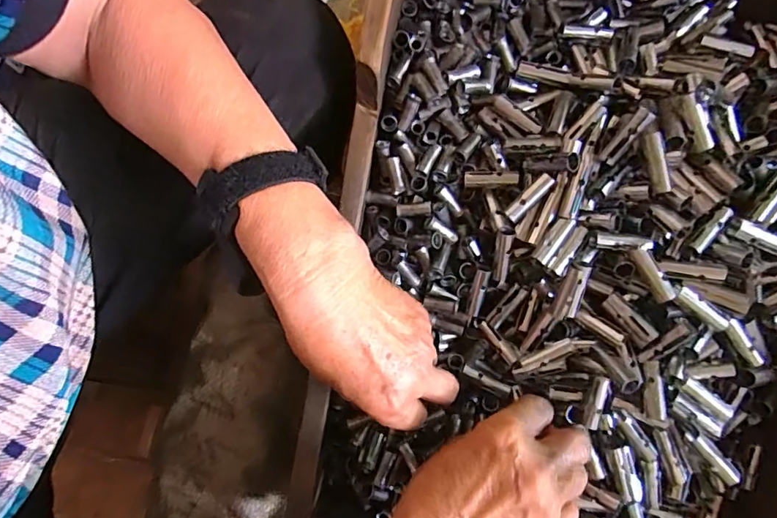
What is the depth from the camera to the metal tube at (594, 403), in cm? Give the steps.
Opposite edges: (605, 377), (585, 429)
Physical size across the view ≈ 3.6 cm
Apparent size = sqrt((605 - 585)^2 + (429 - 377)^2) = 56 px
Focal length ≈ 480 px
Distance = focal length * physical size / apparent size = 480 * 3.6 / 56 = 30.9 cm
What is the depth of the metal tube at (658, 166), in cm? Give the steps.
Opposite edges: (649, 129), (662, 194)
Physical size across the view ≈ 4.1 cm
Apparent size = sqrt((662 - 649)^2 + (194 - 129)^2) = 66 px
Distance = focal length * physical size / apparent size = 480 * 4.1 / 66 = 29.8 cm
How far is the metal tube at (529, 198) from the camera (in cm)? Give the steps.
Opposite edges: (550, 176), (508, 219)
Physical size across the view ≈ 4.0 cm
Apparent size = sqrt((550 - 508)^2 + (219 - 176)^2) = 60 px
Distance = focal length * physical size / apparent size = 480 * 4.0 / 60 = 32.0 cm
